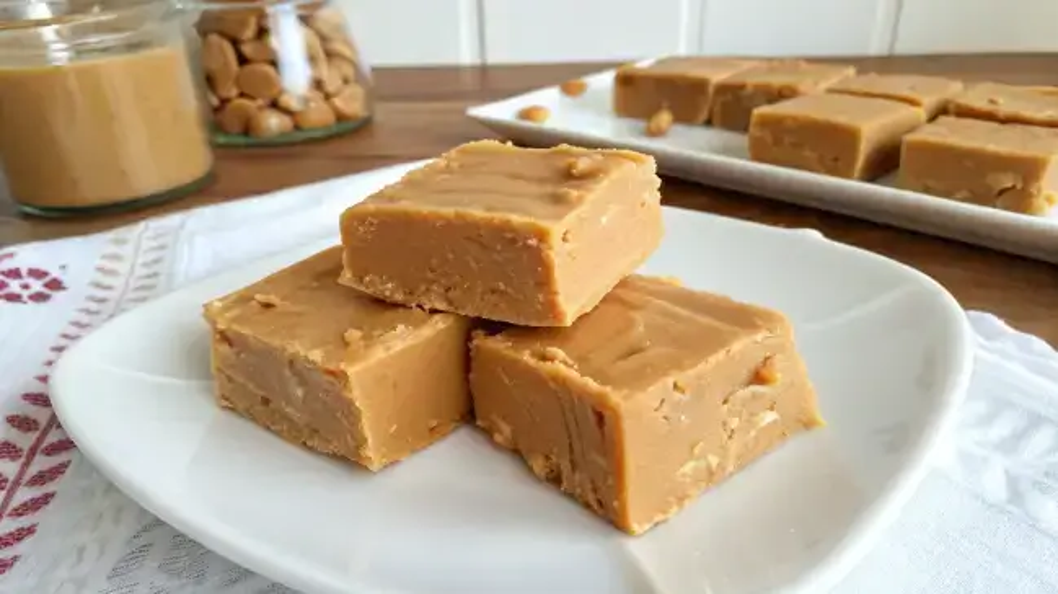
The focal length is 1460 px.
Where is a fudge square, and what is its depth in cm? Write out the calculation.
Pixel: (643, 397)
Edge pixels: (476, 413), (809, 381)
Size in the image = √((809 - 476)² + (413 - 381)²) = 335 px
Actual size ≈ 4.4 cm
Depth = focal length × actual size / size in the image = 1460 × 4.4 / 335 = 19.2 cm
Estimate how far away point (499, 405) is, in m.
0.20
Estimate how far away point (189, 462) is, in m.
0.20
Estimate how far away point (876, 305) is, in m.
0.22
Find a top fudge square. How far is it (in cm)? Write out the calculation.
Pixel: (506, 232)
Edge pixels: (346, 252), (659, 212)
Size in the image = √((659 - 346)² + (252 - 212)²) = 316 px
Actual size ≈ 4.5 cm
Depth = focal length × actual size / size in the image = 1460 × 4.5 / 316 = 20.8 cm
